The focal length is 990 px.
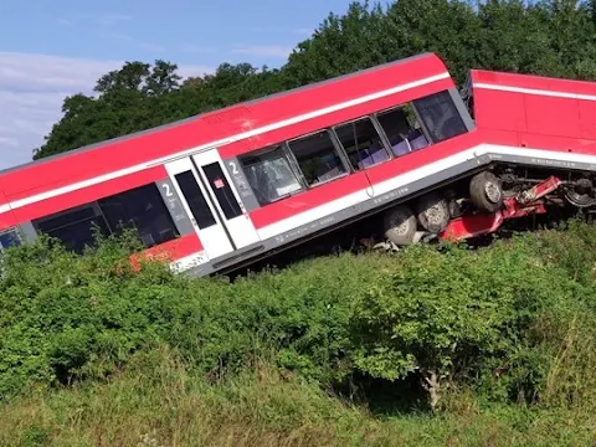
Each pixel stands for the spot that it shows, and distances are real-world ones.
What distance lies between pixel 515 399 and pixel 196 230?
732cm

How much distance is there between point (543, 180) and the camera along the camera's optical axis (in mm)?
17186

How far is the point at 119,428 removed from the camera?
7837 mm

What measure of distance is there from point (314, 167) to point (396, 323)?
819cm

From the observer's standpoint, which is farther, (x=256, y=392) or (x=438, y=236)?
(x=438, y=236)

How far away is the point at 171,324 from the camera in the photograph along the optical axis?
32.6ft

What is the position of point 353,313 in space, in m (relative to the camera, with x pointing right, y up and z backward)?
(0.48, -0.78, -8.59)

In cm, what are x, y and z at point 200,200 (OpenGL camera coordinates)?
(-147, 35, -1494)

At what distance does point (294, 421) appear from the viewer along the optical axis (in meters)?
7.89

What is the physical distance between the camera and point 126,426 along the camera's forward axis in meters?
7.87

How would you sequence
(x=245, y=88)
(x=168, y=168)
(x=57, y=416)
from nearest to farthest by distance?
(x=57, y=416)
(x=168, y=168)
(x=245, y=88)

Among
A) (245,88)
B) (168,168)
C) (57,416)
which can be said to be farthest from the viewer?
(245,88)

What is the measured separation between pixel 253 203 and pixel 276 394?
7138mm

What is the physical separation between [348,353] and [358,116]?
7.80m

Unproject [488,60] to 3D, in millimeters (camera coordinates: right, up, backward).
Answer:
(5327, 4565, -27440)

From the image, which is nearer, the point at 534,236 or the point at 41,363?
the point at 41,363

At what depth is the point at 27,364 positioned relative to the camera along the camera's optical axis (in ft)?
31.2

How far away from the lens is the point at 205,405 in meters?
8.14

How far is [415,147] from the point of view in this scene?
16.5 m

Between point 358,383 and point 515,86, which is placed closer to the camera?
point 358,383

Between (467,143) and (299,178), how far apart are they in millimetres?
3077

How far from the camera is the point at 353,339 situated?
28.2 feet

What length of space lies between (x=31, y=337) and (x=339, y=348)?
314cm
